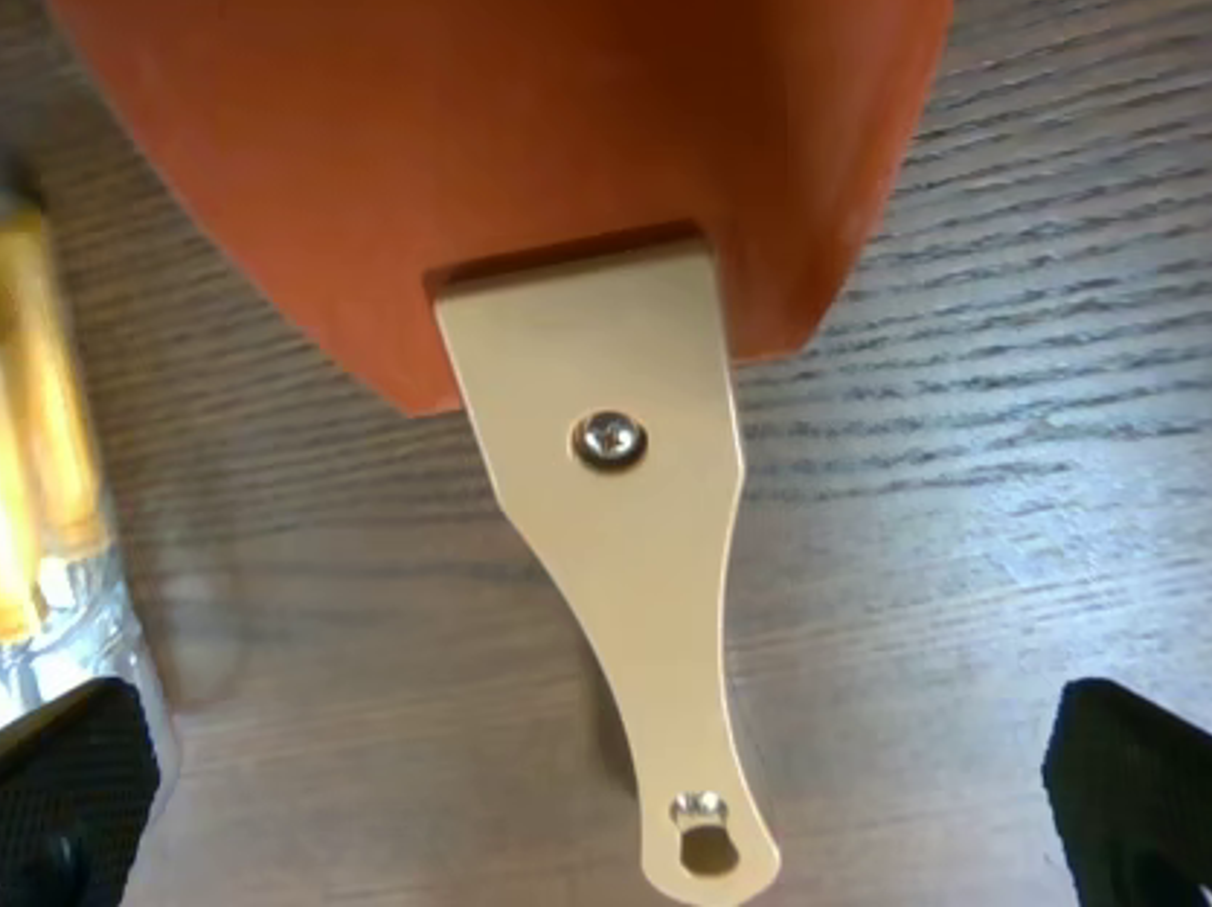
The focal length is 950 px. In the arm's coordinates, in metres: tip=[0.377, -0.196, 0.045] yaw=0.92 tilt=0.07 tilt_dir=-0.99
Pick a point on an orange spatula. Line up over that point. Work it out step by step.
Orange spatula: at (518, 91)
Going straight down, the gripper lands at: (597, 510)
Offset right in the picture ≈ -0.009 m
Offset up in the picture ≈ 0.055 m
Picture right, in the arm's axes = (cos(yaw), sin(yaw)) = (cos(0.92), sin(0.92)) = (0.606, 0.796)
Picture up, in the arm's axes = (-sin(yaw), cos(yaw)) = (-0.796, 0.606)
Move = offset right * picture right + offset up * picture up = -0.009 * (0.606, 0.796) + 0.055 * (-0.796, 0.606) = (-0.049, 0.026) m
Goal = tip + move = (0.377, -0.196) + (-0.049, 0.026) = (0.328, -0.170) m
Length of the move = sqrt((-0.049)^2 + 0.026^2) = 0.055 m
Lined up before moving (within 0.02 m)? 0.055 >= 0.02, so no
